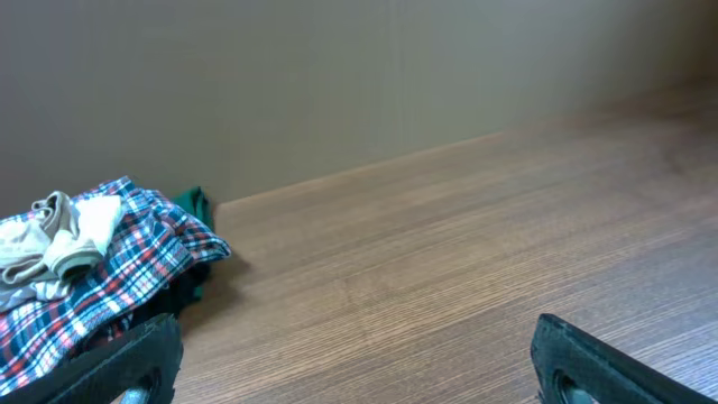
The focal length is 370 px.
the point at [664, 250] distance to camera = 13.9 inches
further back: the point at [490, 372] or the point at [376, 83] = the point at [376, 83]
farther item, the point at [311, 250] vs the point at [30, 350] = the point at [311, 250]
